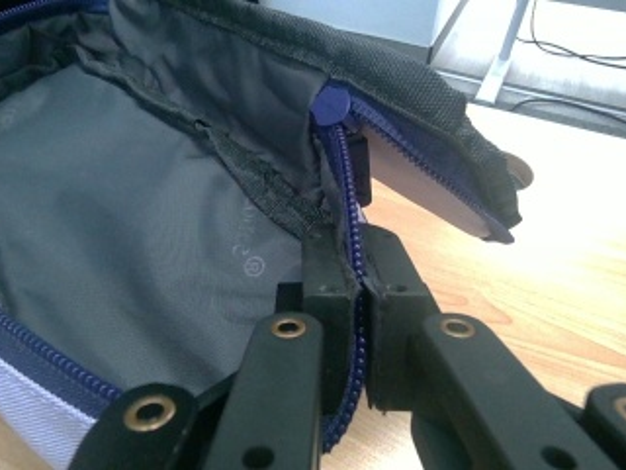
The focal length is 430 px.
(1) The point at <415, 257> is how far from the camera? Say it as you would aloud.
Solution: One foot
